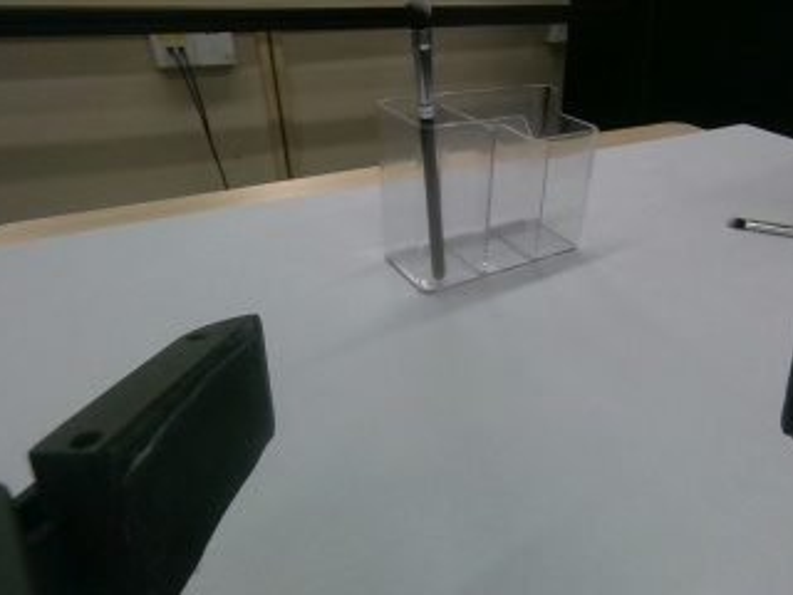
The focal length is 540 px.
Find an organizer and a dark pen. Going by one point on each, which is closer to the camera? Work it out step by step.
Organizer: at (514, 149), depth ≈ 30.3 cm
Dark pen: at (742, 224), depth ≈ 42.1 cm
Compare the depths: 30.3 < 42.1
Answer: organizer
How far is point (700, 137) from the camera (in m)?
0.632
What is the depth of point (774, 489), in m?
0.214
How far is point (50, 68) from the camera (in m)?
1.106
